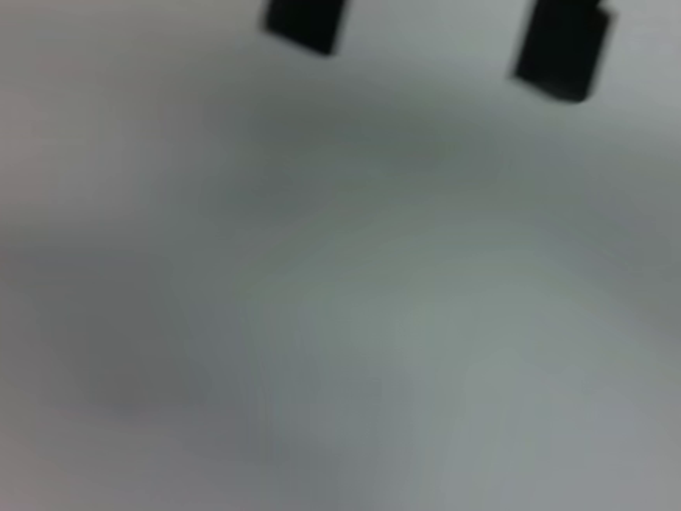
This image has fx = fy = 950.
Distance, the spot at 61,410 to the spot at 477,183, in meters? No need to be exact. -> 0.15
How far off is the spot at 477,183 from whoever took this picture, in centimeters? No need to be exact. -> 31
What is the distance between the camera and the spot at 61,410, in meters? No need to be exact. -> 0.27
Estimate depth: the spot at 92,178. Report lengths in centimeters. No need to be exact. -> 31
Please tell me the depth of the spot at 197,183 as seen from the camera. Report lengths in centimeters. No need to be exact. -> 31
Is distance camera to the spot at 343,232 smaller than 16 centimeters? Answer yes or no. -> no
